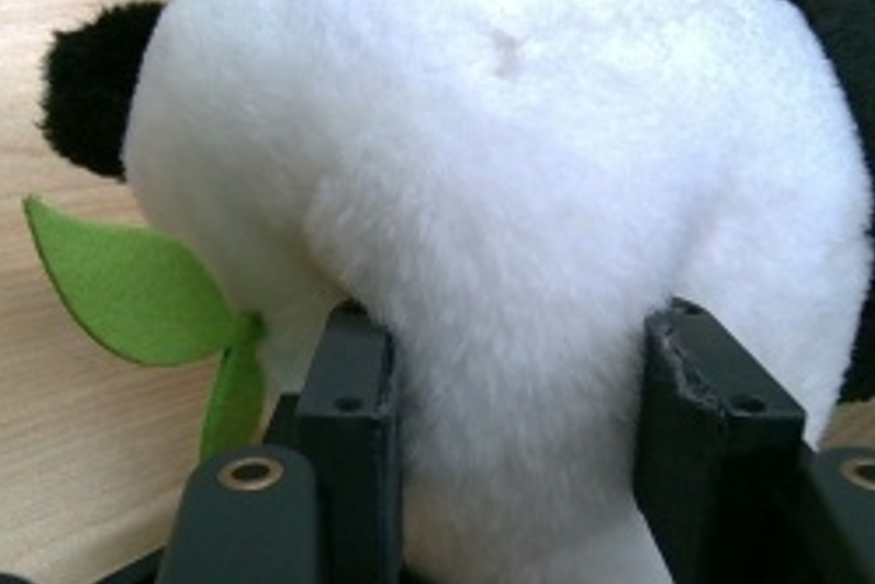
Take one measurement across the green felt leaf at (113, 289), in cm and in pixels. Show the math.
Actual size ≈ 1.9 cm
Edges: (79, 324), (166, 237)
Size in the image = √((166 − 79)² + (324 − 237)²) = 123 px
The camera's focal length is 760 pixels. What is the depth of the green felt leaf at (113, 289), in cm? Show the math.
Depth = focal length × actual size ÷ size in the image = 760 × 1.9 ÷ 123 = 11.7 cm
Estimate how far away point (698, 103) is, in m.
0.108
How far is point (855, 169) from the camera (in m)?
0.116
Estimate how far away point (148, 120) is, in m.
0.118
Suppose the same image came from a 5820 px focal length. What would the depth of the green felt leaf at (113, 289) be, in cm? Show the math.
Depth = focal length × actual size ÷ size in the image = 5820 × 1.9 ÷ 123 = 89.9 cm
